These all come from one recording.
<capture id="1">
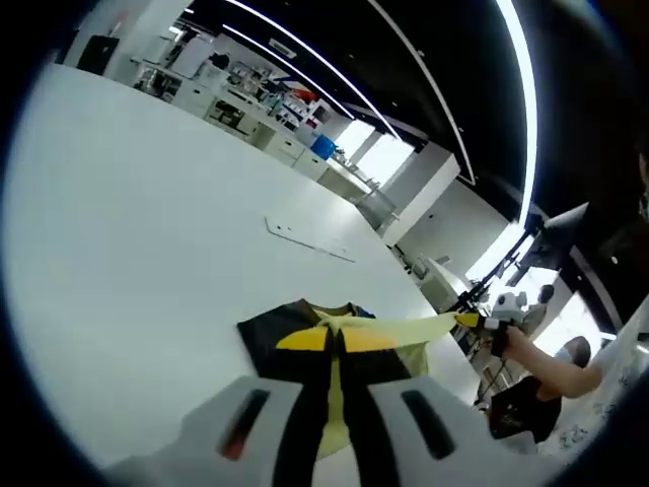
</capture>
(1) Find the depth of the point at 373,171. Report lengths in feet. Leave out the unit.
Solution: 19.0
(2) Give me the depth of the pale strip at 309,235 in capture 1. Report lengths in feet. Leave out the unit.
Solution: 1.8
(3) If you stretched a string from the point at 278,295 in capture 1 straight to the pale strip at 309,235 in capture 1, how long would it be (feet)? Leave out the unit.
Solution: 0.8
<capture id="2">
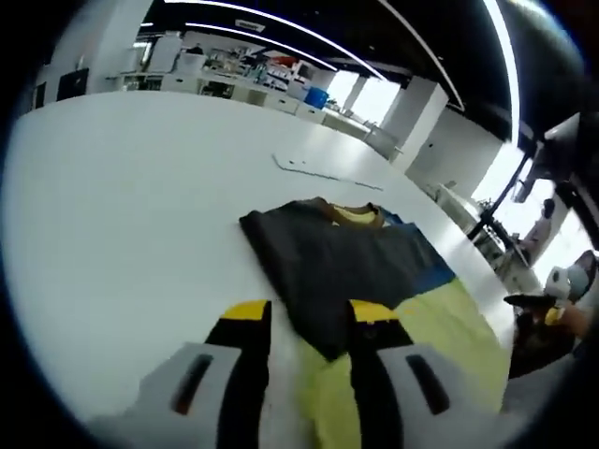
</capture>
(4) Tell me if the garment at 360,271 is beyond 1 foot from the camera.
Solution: Nope
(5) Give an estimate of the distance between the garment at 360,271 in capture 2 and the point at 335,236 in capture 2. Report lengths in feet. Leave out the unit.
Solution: 0.2
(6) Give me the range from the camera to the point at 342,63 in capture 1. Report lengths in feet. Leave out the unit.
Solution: 11.7
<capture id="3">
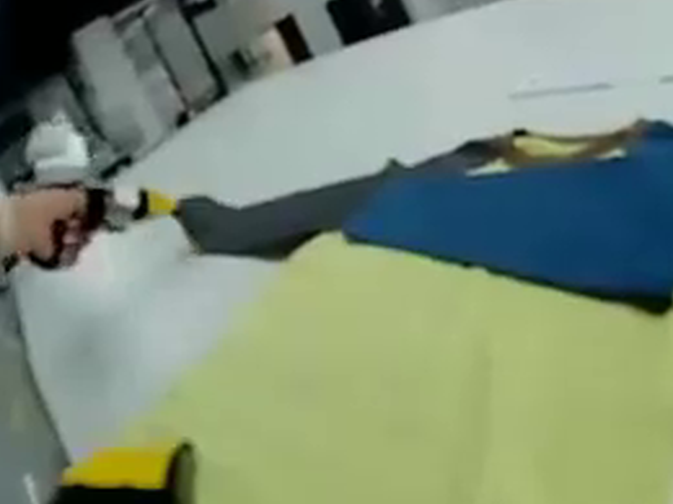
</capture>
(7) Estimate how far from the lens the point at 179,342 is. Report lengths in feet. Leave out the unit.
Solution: 1.7
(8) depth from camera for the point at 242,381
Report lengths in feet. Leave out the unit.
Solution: 1.3
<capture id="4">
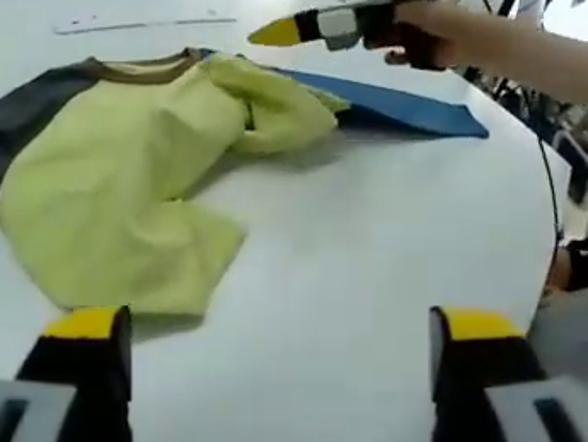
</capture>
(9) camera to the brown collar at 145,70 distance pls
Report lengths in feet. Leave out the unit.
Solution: 1.1
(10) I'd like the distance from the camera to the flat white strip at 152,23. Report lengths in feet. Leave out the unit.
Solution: 1.4
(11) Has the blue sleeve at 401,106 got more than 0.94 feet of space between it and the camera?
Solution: Yep
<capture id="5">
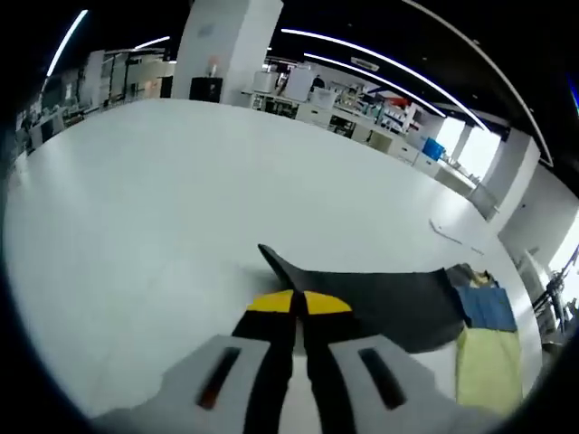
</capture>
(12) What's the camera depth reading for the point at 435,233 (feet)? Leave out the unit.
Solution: 1.2
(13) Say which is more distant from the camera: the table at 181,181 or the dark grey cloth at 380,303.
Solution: table
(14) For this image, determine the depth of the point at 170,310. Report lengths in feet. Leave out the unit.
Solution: 0.4
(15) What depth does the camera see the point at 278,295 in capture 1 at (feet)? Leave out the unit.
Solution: 1.0
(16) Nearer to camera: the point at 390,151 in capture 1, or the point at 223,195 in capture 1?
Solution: point at 223,195 in capture 1
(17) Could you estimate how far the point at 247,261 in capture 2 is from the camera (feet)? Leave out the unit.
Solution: 0.5
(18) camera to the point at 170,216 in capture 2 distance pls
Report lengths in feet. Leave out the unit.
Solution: 0.5
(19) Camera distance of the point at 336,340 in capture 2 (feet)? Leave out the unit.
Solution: 0.4
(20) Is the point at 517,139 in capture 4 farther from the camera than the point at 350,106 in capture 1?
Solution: Nope
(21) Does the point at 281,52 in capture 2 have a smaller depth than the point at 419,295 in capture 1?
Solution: Nope
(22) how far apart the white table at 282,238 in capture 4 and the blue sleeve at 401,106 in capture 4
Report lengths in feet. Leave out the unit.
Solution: 1.0
